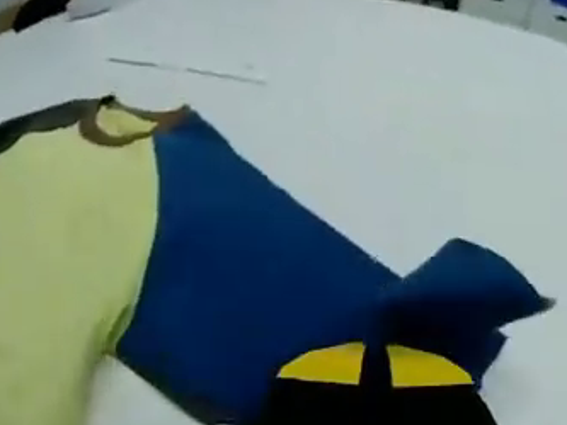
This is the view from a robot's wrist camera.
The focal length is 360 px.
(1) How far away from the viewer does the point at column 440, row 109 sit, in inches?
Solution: about 13.5 inches
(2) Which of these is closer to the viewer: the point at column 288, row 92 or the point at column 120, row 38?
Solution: the point at column 288, row 92
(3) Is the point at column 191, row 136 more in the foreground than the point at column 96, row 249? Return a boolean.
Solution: false
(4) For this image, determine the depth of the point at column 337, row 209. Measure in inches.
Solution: about 9.3 inches
